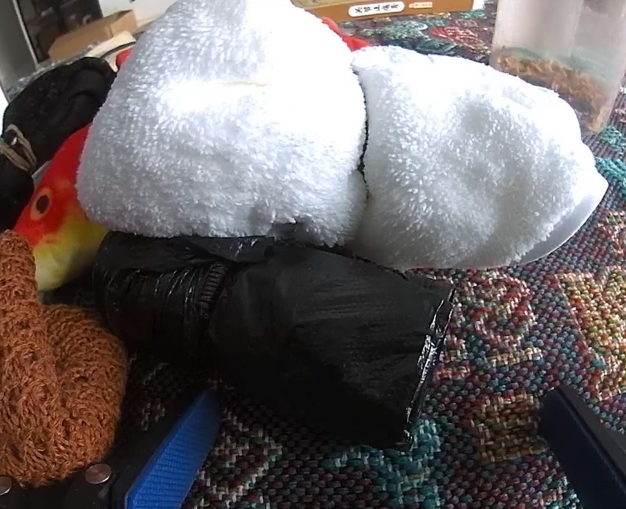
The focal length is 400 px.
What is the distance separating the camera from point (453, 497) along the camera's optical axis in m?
0.09

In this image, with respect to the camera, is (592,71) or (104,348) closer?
(104,348)

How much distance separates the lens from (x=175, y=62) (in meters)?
0.07

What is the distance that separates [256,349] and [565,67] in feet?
0.69

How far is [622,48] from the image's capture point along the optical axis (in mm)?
144

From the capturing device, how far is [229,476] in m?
0.10

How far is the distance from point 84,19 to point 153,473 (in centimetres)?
343.8

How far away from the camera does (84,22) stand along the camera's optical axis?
2.34 m

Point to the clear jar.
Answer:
[568,24]

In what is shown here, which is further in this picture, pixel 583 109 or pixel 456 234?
pixel 583 109

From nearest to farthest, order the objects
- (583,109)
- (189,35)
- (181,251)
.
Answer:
(189,35)
(181,251)
(583,109)

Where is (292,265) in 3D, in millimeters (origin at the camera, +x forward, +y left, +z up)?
(94, 5, -3)

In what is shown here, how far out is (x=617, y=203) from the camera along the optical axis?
0.14 metres

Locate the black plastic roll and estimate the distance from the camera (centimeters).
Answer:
(278, 327), 8.7 centimeters

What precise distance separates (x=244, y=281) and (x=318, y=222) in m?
0.02

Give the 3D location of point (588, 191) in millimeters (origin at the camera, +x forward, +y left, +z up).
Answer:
(83, -69, 17)

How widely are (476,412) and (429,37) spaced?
0.29 meters

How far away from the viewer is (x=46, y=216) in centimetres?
12.3

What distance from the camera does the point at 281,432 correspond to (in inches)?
4.33
